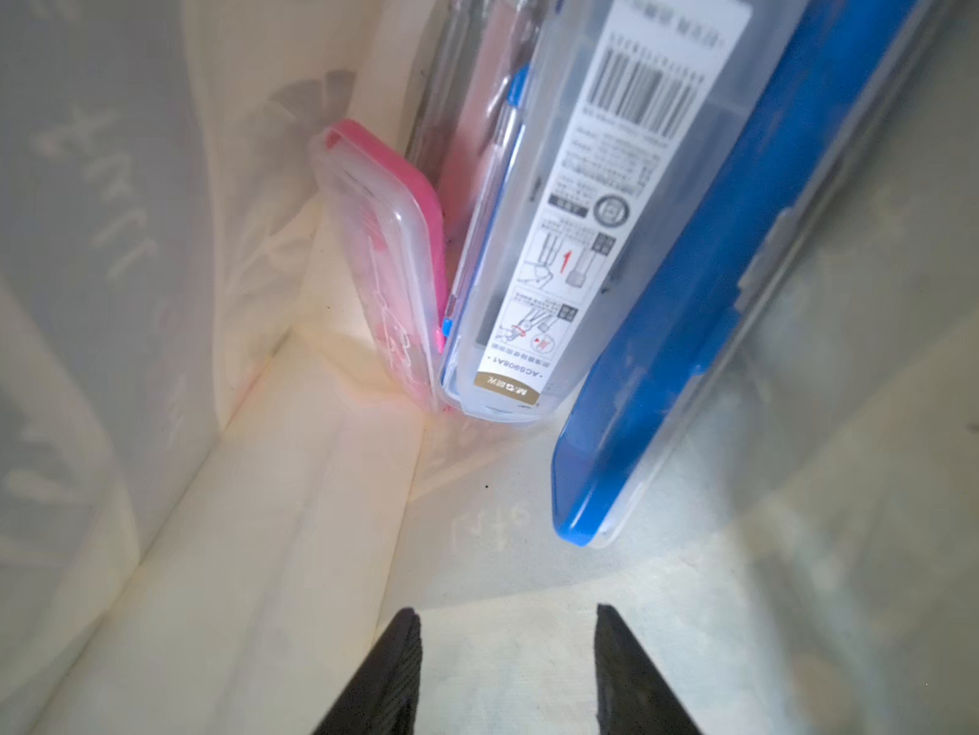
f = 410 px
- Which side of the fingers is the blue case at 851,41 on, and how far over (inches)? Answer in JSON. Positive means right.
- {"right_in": 2.7}
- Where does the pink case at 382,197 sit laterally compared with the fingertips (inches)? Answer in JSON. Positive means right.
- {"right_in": -1.6}
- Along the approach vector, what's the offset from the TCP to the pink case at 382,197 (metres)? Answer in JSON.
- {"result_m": 0.085}
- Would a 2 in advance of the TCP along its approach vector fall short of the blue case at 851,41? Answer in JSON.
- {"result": false}
